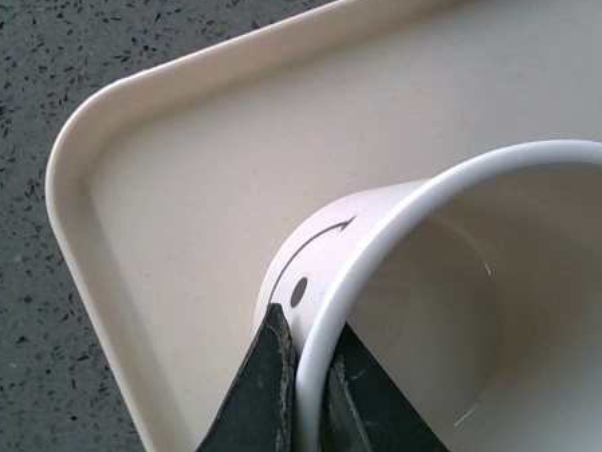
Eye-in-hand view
1. For this image, is point (82,93) less than 3 inches away from the camera? Answer yes or no.
No
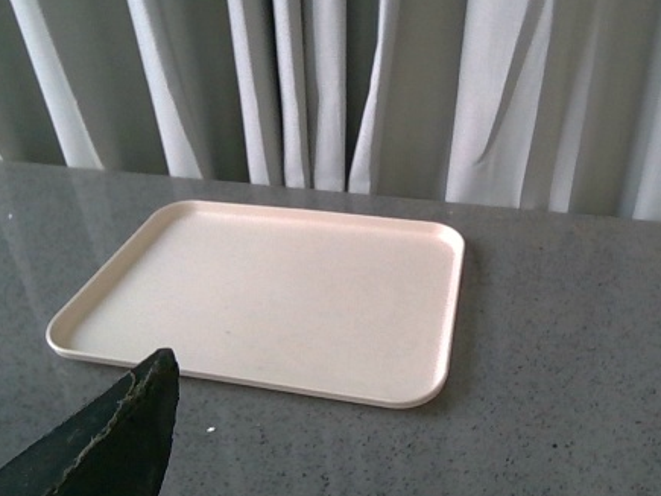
2. For this image, is point (140,101) less than 20 inches away from the camera? Answer yes or no.
No
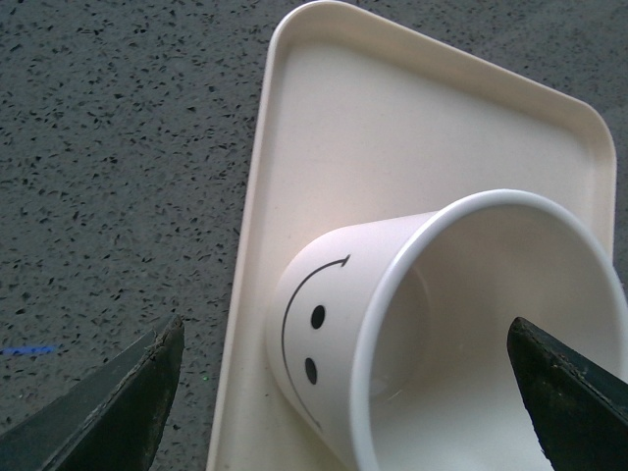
3. For this image, is point (497,125) less than 4.5 inches away from the camera? Answer yes or no.
No
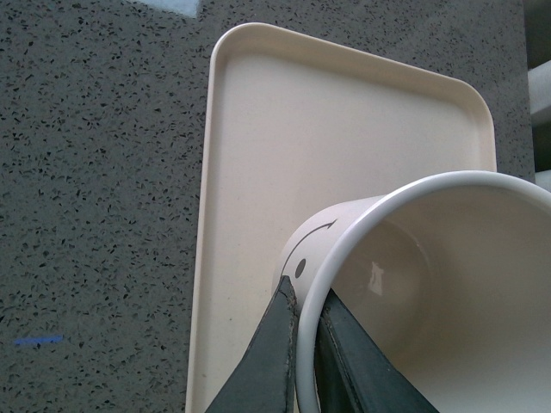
4. For this image, is point (232,165) less than 15 inches away from the camera? Answer yes or no.
Yes
